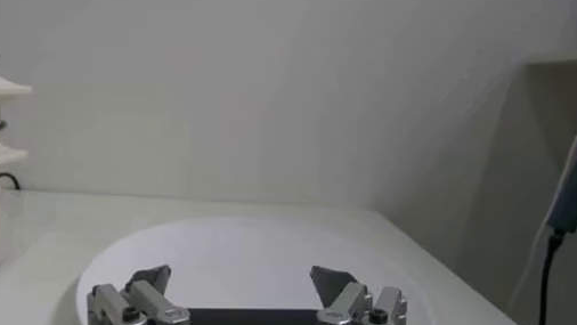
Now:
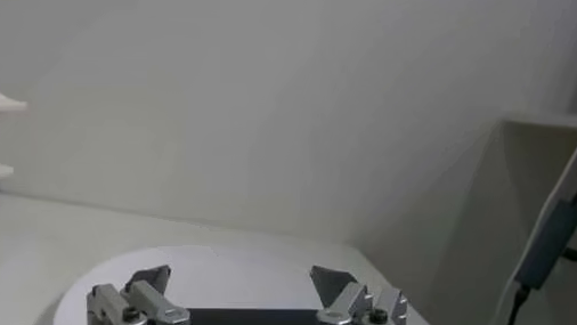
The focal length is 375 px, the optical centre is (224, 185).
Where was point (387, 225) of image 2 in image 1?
[408, 184]
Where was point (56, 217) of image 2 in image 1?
[78, 205]
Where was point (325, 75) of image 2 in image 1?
[329, 37]
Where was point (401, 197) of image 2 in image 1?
[421, 154]
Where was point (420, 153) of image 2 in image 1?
[436, 106]
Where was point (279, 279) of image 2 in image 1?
[300, 242]
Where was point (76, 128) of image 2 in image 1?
[88, 118]
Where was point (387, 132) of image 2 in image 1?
[399, 89]
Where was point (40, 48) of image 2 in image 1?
[45, 43]
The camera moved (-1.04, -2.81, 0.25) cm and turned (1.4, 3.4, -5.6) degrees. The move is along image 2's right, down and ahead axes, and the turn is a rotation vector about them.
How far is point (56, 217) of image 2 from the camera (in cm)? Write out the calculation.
Same point in image 1: (78, 205)
Lens distortion: small
Corrected for the turn = (78, 205) rotated by (-1.4, -3.4, 5.6) degrees = (50, 199)
Shift in y = 199 - 217 = -18 px
Pixels from centre = 199 - 185 = 14 px
Depth = (focal length · move down - pixels from centre · move ahead) / shift = (375 · (-2.81) - 14 · 0.25) / (-18) = (-1053.75 - 3.5) / (-18) = -1057.25 / (-18) = 58.7 cm
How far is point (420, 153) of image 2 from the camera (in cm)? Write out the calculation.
Same point in image 1: (436, 106)
Lens distortion: small
Corrected for the turn = (436, 106) rotated by (-1.4, -3.4, 5.6) degrees = (413, 137)
Shift in y = 137 - 153 = -16 px
Pixels from centre = 137 - 185 = -48 px
Depth = (focal length · move down - pixels from centre · move ahead) / shift = (375 · (-2.81) - (-48) · 0.25) / (-16) = (-1053.75 - (-12)) / (-16) = -1041.75 / (-16) = 65.1 cm
